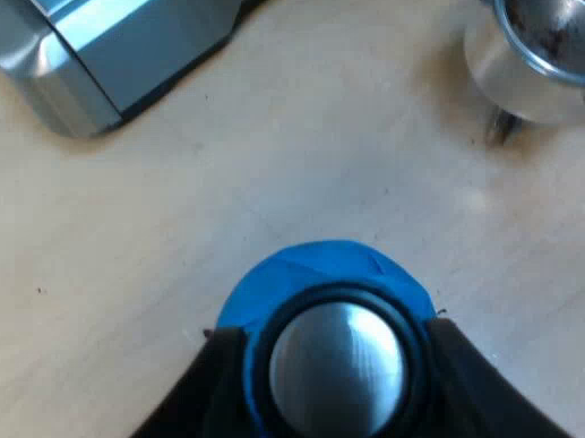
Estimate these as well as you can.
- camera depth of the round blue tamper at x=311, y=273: 5.4 inches
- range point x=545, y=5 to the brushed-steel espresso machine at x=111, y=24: 6.1 inches
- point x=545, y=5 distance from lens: 9.7 inches
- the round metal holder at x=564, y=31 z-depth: 9.7 inches
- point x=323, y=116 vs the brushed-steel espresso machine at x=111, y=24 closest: the brushed-steel espresso machine at x=111, y=24
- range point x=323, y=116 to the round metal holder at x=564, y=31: 3.8 inches
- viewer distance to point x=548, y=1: 9.7 inches
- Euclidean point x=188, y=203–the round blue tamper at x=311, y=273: 5.8 inches
